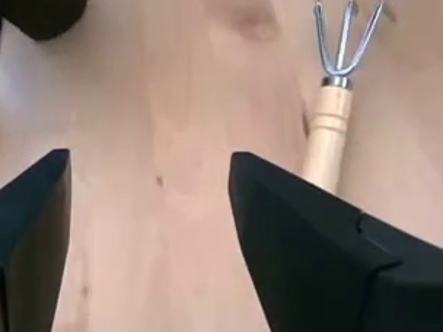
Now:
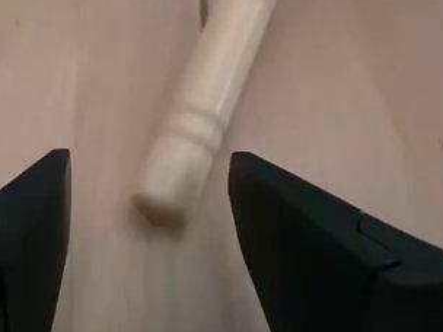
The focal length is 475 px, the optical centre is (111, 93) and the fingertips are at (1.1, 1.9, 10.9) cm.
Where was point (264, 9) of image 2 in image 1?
[339, 137]
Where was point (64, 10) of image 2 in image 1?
[222, 151]
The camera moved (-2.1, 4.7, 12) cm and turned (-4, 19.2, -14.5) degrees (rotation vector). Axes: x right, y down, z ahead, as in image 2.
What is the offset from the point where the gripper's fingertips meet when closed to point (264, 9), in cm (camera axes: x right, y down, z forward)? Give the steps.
In image 1: (339, 137)
Lens distortion: small
Without the rotation = (339, 137) rotated by (4, -19.2, 14.5) degrees = (153, 133)
Disparity in y = 133 − 9 = 124 px
Pixels from centre = 133 − 93 = 40 px
Depth = (focal length × move down − pixels from centre × move ahead) ÷ disparity = (475 × 4.7 − 40 × 12) ÷ 124 = (2232.5 − 480) ÷ 124 = 1752.5 ÷ 124 = 14.1 cm
Right of the camera = (x − centre x) × depth ÷ focal length = (264 − 111) × 14.1 ÷ 475 = 4.5 cm
Down from the camera = (y − centre y) × depth ÷ focal length = (9 − 93) × 14.1 ÷ 475 = -2.5 cm
Offset = (right, down, depth) − fingertips = (4.5, -2.5, 14.1) − (1.1, 1.9, 10.9) = (3.4, -4.4, 3.2) cm
Between the fingers? no
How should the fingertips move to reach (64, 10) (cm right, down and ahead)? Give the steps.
In image 1: (222, 151)
Lens distortion: small
Without the rotation = (222, 151) rotated by (4, -19.2, 14.5) degrees = (49, 122)
Disparity in y = 122 − 10 = 112 px
Pixels from centre = 122 − 93 = 29 px
Depth = (focal length × move down − pixels from centre × move ahead) ÷ disparity = (475 × 4.7 − 29 × 12) ÷ 112 = (2232.5 − 348) ÷ 112 = 1884.5 ÷ 112 = 16.8 cm
Right of the camera = (x − centre x) × depth ÷ focal length = (64 − 111) × 16.8 ÷ 475 = -1.7 cm
Down from the camera = (y − centre y) × depth ÷ focal length = (10 − 93) × 16.8 ÷ 475 = -2.9 cm
Offset = (right, down, depth) − fingertips = (-1.7, -2.9, 16.8) − (1.1, 1.9, 10.9) = (-2.8, -4.8, 5.9) cm
Between the fingers? no
